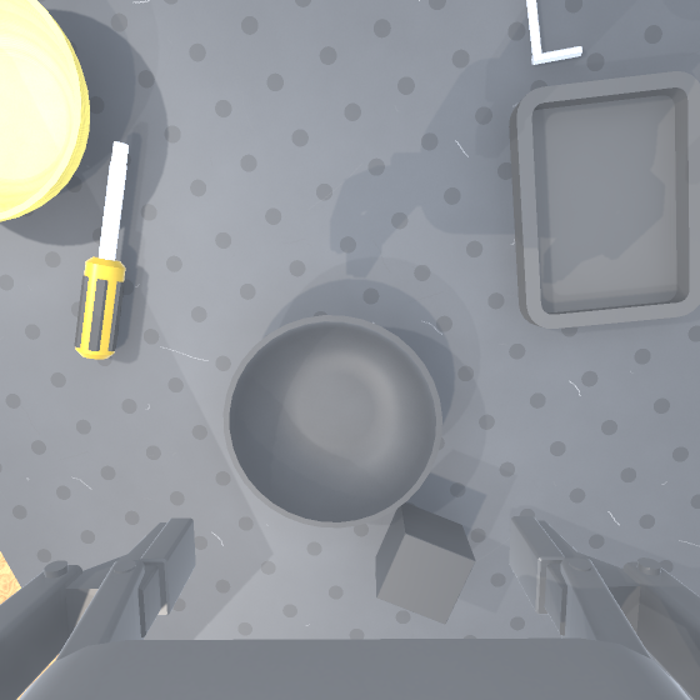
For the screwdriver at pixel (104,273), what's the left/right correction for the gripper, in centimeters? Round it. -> Should be 12 cm left.
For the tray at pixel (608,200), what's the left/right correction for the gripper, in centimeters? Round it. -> Should be 13 cm right.
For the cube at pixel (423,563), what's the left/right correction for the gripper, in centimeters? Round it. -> Should be 4 cm right.
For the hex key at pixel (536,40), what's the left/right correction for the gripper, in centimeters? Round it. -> Should be 9 cm right.
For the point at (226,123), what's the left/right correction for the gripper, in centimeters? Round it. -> Should be 6 cm left.
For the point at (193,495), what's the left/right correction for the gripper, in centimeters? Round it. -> Should be 9 cm left.
